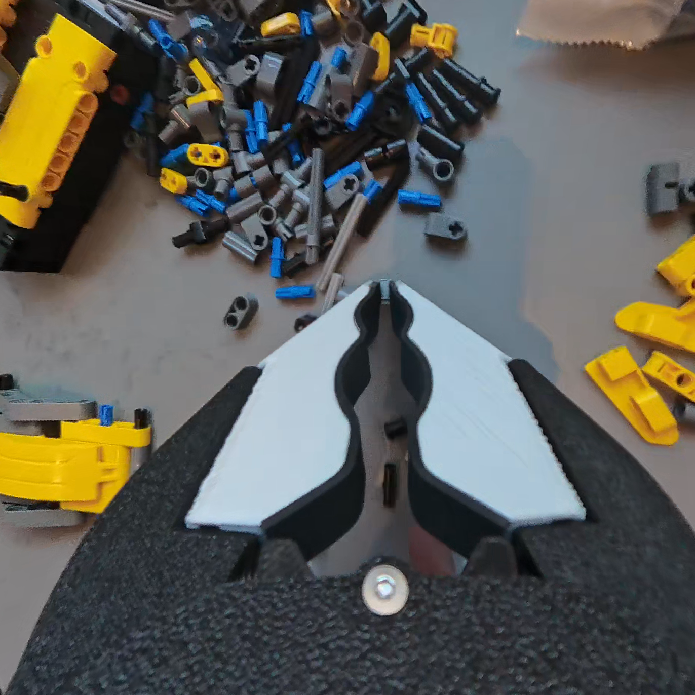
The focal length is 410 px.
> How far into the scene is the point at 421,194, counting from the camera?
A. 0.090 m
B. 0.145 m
B
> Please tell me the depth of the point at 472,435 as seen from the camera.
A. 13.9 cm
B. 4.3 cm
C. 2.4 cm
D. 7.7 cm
D
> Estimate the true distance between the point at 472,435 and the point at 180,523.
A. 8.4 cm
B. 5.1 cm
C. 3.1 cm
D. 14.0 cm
B
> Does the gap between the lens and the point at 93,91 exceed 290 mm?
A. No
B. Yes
A
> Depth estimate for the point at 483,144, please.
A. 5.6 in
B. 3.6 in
A
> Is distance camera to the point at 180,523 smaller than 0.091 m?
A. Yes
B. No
A
